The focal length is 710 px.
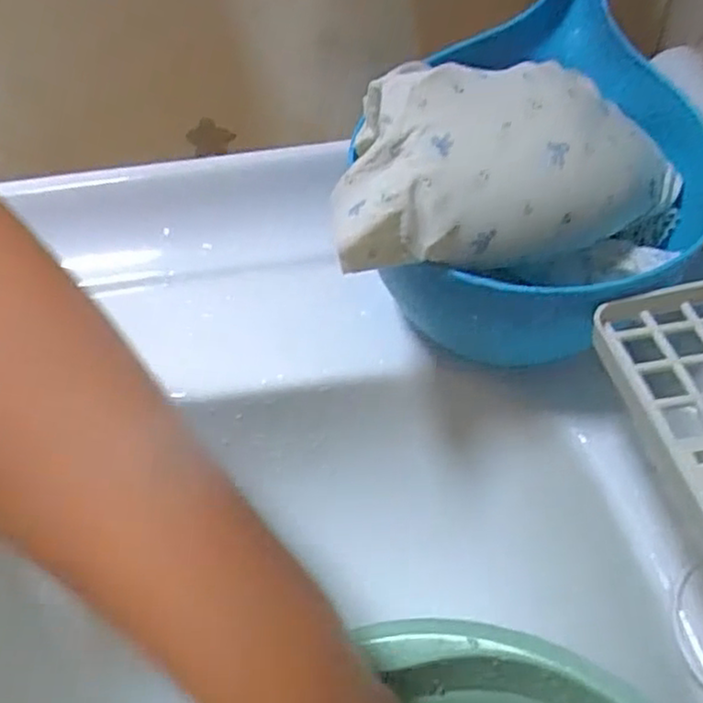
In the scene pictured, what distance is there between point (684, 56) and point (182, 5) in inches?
10.59

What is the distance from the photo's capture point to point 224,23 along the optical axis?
0.39 m

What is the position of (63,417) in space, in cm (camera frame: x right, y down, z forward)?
(-8.4, 1.9, 20.7)

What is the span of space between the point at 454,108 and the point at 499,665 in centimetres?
21.7

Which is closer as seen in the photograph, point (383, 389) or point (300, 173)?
point (383, 389)

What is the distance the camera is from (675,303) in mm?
279

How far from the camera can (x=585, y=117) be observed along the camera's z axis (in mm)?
279

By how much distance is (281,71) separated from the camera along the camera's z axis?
445mm

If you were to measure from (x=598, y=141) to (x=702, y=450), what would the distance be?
0.406 feet

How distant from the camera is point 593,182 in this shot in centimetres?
27.6

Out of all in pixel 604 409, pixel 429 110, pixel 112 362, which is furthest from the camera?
pixel 604 409

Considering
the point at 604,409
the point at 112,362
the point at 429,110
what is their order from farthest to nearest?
the point at 604,409 > the point at 429,110 > the point at 112,362

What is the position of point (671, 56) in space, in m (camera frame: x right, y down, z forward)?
(0.176, -0.162, 0.388)

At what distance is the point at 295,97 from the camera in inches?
18.77

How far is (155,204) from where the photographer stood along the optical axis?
391 millimetres

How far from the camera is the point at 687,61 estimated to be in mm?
386

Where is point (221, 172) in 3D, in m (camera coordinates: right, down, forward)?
(-0.072, -0.099, 0.393)

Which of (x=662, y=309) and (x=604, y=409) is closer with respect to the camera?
(x=662, y=309)

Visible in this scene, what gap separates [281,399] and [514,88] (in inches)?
7.09

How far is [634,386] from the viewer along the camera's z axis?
25.5 cm

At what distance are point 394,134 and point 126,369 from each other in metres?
0.13

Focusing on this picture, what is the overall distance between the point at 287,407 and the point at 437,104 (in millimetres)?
166

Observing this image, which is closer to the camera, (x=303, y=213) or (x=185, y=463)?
(x=185, y=463)
